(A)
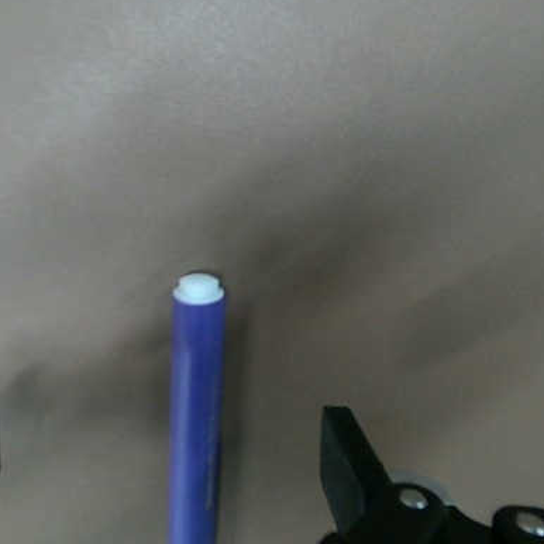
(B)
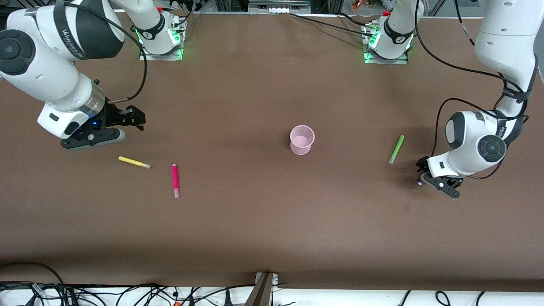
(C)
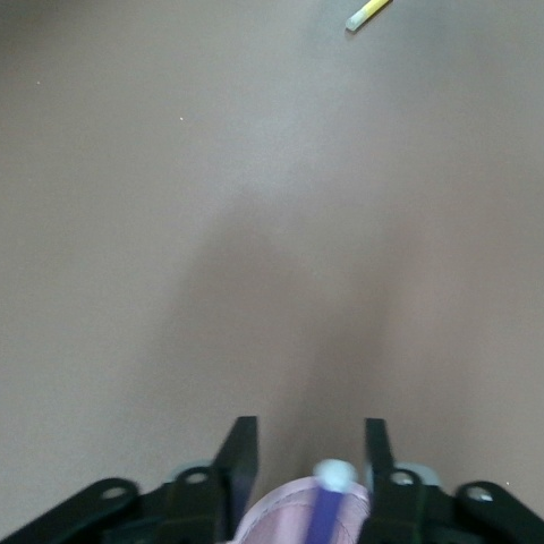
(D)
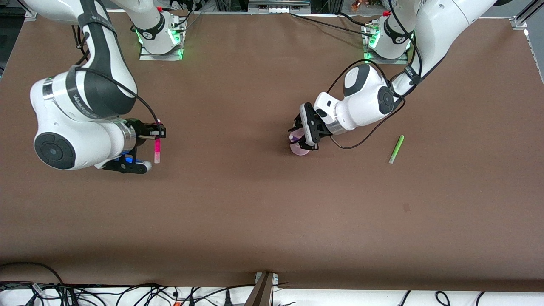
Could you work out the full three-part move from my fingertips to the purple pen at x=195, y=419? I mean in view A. right: 0.010 meters, down: 0.000 meters, back: 0.000 meters
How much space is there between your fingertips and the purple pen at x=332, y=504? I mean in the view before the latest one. approximately 0.077 meters
